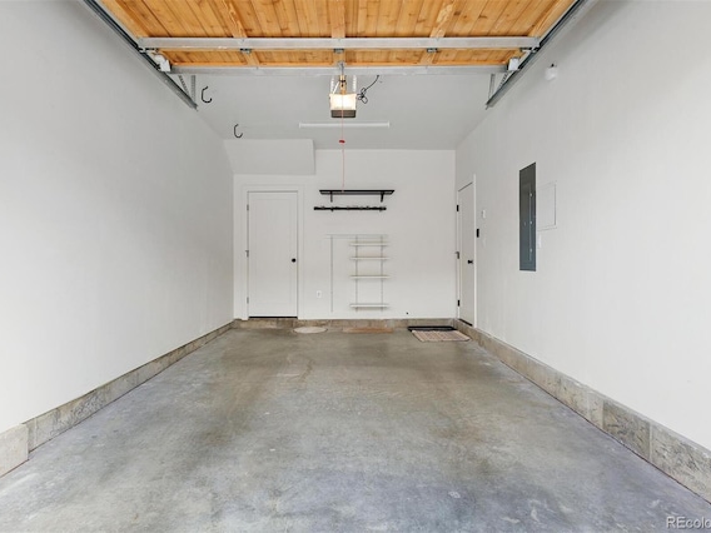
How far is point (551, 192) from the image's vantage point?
2936mm

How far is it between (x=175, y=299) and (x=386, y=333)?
2977 millimetres

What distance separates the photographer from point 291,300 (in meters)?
6.03

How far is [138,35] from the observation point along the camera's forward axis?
2.57 metres

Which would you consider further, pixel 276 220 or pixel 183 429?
pixel 276 220

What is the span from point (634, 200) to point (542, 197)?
1009 millimetres

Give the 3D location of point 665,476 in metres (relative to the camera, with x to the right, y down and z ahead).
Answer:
(1.50, 1.02, 1.78)

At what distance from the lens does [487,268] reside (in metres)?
4.46

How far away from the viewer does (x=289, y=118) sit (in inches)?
178

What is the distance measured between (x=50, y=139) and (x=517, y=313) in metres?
3.90

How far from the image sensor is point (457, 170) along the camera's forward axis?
5839 millimetres

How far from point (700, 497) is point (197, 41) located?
3.92m

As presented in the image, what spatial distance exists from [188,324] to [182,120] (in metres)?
2.26

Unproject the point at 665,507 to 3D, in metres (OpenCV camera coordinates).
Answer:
(1.30, 1.01, 1.54)

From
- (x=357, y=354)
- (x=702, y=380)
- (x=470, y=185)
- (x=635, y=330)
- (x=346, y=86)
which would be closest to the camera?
(x=702, y=380)

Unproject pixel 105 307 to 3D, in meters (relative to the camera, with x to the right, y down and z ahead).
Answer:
(-1.81, 0.29, 2.56)

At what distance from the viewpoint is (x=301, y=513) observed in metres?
1.46

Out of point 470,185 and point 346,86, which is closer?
point 346,86

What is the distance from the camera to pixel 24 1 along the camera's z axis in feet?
6.22

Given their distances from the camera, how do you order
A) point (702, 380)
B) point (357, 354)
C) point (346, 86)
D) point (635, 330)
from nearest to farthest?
1. point (702, 380)
2. point (635, 330)
3. point (346, 86)
4. point (357, 354)

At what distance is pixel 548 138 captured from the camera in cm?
298

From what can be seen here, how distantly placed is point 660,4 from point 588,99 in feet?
2.06

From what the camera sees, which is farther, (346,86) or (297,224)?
(297,224)
